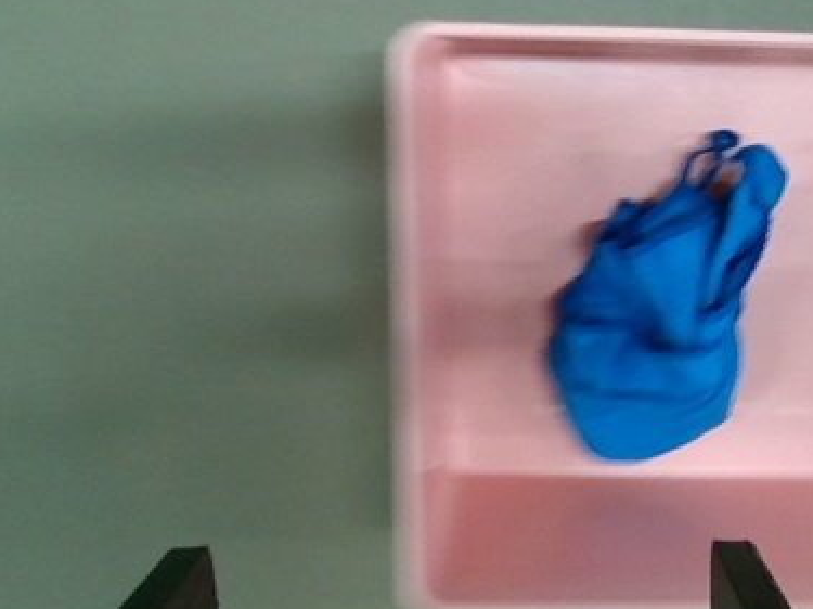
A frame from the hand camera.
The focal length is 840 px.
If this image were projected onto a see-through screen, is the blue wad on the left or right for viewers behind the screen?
left
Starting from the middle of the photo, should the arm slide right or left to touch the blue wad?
right
